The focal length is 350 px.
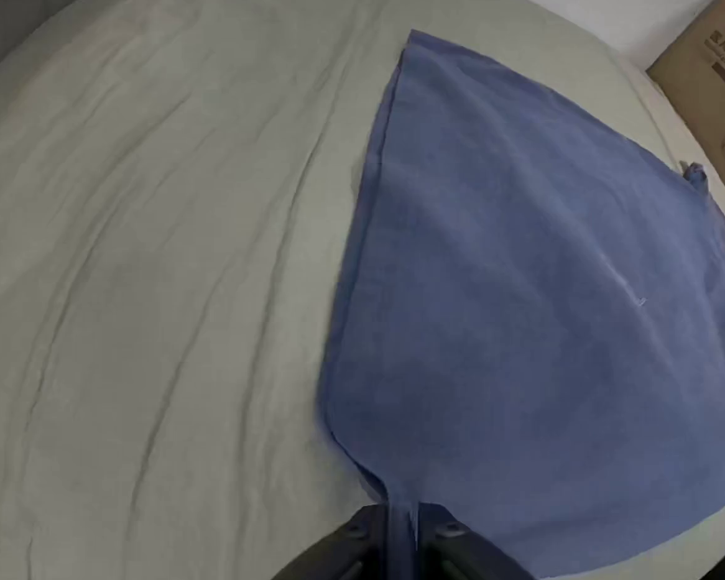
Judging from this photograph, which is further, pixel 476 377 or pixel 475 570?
pixel 476 377

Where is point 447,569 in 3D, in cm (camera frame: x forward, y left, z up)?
(6.0, -1.8, -6.2)

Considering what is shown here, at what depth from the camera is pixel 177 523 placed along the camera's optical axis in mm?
127

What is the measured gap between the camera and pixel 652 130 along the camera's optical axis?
1.499ft

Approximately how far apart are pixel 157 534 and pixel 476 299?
0.690 feet

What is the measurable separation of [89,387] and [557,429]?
0.259 metres

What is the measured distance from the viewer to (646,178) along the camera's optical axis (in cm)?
31.5

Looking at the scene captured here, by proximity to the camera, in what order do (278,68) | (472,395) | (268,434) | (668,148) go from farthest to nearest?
(668,148)
(278,68)
(472,395)
(268,434)

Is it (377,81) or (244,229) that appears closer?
(244,229)

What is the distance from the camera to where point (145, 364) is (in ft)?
0.498

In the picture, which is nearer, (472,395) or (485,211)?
(472,395)

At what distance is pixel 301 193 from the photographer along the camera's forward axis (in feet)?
0.692

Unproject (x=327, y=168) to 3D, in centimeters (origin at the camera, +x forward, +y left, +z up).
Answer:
(22.5, 2.4, 8.0)

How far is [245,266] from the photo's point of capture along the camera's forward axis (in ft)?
0.601

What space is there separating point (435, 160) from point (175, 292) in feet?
0.610

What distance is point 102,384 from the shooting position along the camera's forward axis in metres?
0.144

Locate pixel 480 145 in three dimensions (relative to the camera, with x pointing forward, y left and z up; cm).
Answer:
(25.4, -8.7, 11.5)

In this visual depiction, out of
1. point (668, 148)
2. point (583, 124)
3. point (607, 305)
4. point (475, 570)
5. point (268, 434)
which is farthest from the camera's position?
point (668, 148)

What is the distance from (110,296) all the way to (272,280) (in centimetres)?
9.1

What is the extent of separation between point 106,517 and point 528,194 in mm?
328

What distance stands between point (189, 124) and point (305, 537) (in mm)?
272

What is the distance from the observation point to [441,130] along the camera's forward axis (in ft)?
0.843

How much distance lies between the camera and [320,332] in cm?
17.6
